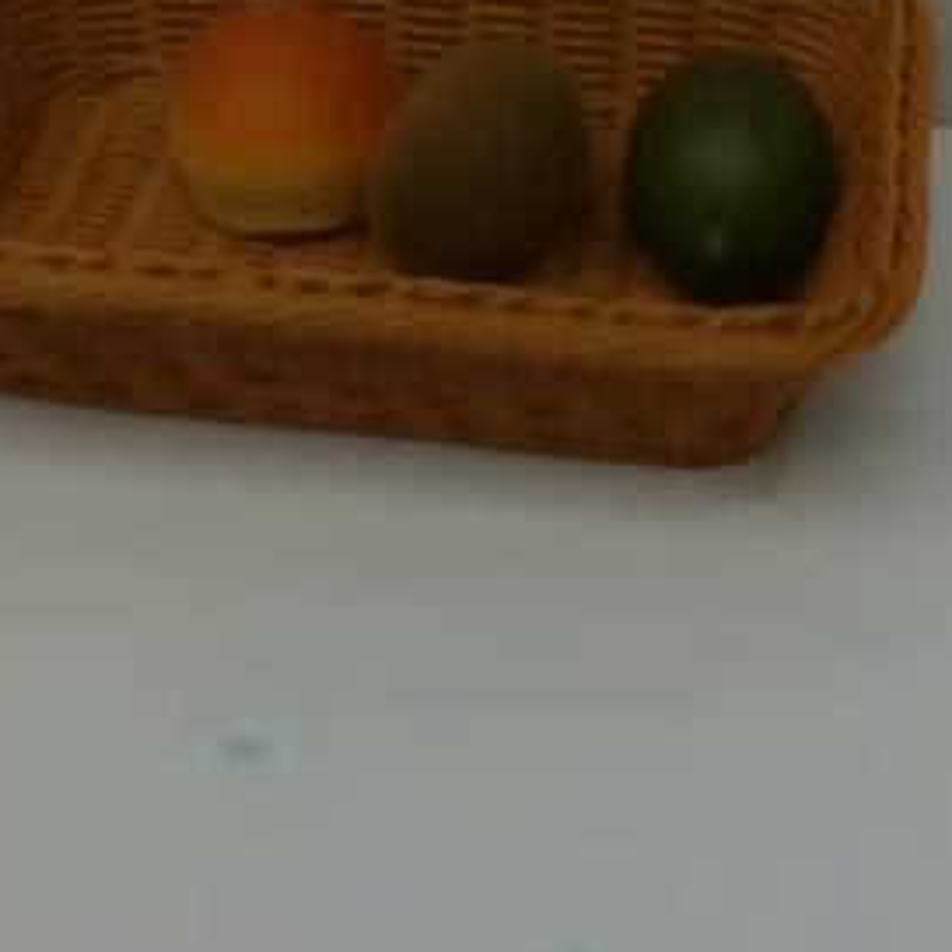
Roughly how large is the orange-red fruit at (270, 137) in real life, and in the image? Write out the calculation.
Actual span ≈ 6.6 cm
Edges: (242, 228), (311, 8)
Apparent span = √((311 − 242)² + (228 − 8)²) = 231 px
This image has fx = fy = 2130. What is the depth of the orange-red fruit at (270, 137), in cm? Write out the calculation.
Distance = focal length × actual span / apparent span = 2130 × 6.6 / 231 = 60.9 cm
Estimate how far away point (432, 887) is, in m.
0.479
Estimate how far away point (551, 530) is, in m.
0.559
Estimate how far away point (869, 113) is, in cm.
60.9
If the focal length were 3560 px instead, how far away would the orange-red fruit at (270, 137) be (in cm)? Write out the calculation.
Distance = focal length × actual span / apparent span = 3560 × 6.6 / 231 = 101.7 cm
